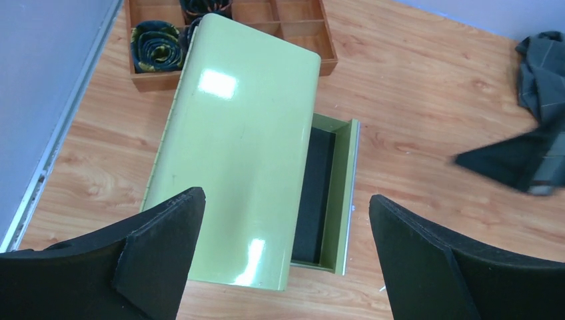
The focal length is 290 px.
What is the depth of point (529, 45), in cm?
63.6
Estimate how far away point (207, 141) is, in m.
0.288
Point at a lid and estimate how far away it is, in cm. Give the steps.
Location: (234, 147)
Edges: (208, 281), (247, 27)
Size in the image = sqrt((247 - 208)**2 + (281 - 27)**2) = 257 px
Physical size ~ 27.1 cm
Depth = focal length * physical size / size in the image = 290 * 27.1 / 257 = 30.6 cm
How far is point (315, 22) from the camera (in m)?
0.531
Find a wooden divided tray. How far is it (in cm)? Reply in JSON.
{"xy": [291, 19], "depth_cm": 56.3}
